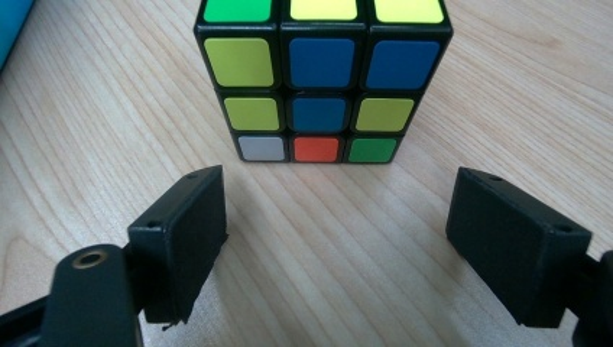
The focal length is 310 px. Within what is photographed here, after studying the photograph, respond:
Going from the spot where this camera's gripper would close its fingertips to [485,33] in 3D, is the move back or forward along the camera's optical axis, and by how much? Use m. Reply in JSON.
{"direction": "forward", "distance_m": 0.036}

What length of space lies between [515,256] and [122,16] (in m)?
0.188

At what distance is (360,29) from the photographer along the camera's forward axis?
58mm

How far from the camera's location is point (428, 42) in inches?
2.37

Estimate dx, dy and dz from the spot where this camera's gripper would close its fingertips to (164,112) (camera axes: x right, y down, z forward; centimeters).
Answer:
(-6.6, -3.3, 1.3)

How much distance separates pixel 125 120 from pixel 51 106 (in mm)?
33

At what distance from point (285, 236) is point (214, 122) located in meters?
0.055

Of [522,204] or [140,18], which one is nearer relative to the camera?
[522,204]

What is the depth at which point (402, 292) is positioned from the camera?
0.093 m

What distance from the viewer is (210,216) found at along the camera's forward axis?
0.077 metres

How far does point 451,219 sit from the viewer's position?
92 mm

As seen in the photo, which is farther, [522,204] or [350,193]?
[350,193]

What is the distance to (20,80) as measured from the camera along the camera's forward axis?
5.28 inches

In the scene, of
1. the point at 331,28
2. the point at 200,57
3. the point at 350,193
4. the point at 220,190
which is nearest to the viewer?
the point at 331,28

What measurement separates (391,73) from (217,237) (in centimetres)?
6.0

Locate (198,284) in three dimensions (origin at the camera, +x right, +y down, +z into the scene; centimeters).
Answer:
(-2.4, 2.5, 7.1)

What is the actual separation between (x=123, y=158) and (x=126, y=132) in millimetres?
12

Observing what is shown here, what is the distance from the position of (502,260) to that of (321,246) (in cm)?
4.9

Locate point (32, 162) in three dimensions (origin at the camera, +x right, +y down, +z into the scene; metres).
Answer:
(-0.100, -0.004, 0.115)

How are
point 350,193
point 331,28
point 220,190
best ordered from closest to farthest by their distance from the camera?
1. point 331,28
2. point 220,190
3. point 350,193

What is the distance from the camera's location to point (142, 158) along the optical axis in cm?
11.6

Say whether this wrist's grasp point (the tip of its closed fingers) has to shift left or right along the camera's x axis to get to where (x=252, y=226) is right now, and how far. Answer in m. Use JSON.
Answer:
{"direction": "left", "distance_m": 0.026}

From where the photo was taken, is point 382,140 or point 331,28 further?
point 382,140

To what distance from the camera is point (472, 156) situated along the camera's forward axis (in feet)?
0.380

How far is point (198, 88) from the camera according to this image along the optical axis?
0.132 meters

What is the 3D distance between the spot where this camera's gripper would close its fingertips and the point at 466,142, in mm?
56

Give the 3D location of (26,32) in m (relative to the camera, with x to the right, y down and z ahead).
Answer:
(-0.133, -0.068, 0.149)
